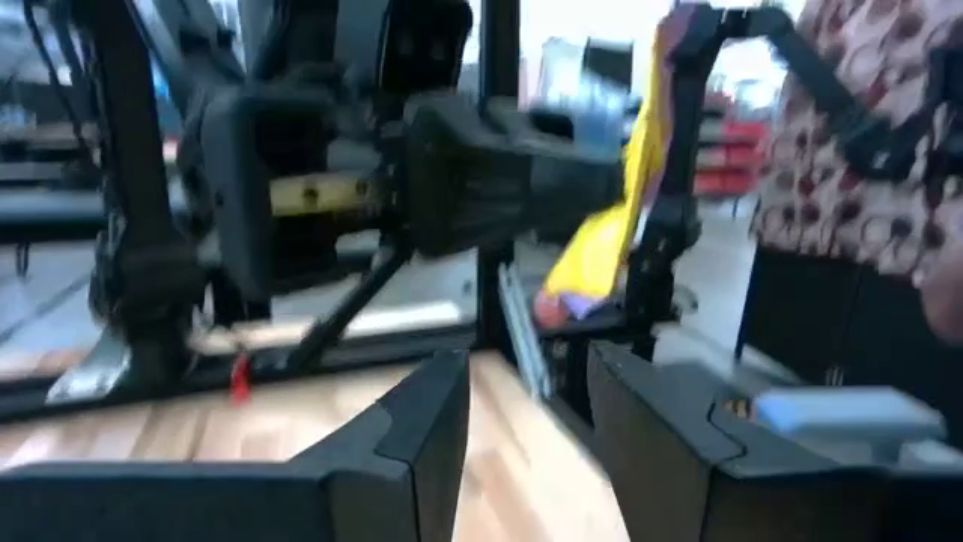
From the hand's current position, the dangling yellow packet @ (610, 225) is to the right.
